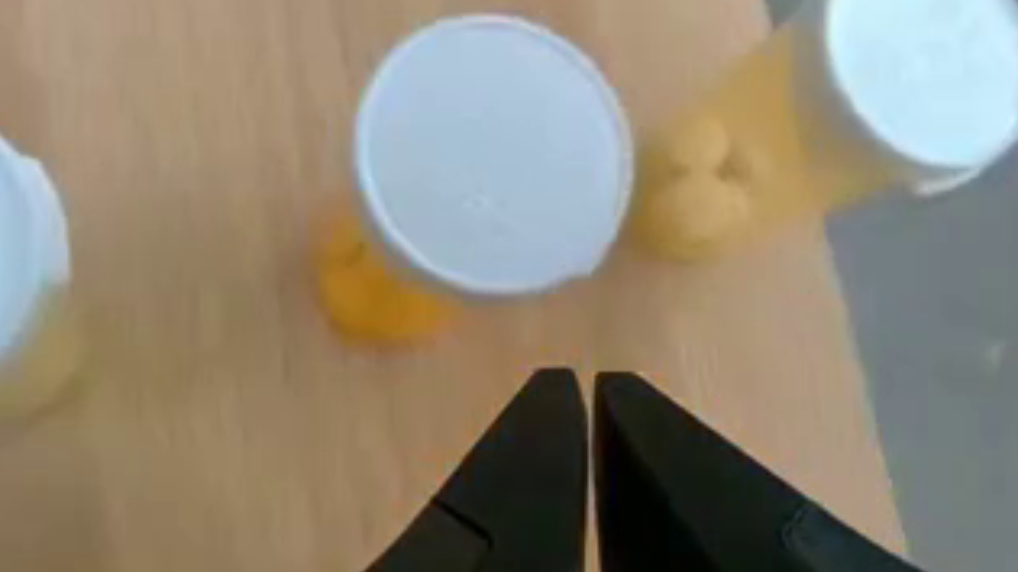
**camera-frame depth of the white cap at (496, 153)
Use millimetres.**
Estimated at 97 mm.

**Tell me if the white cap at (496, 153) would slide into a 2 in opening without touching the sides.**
yes

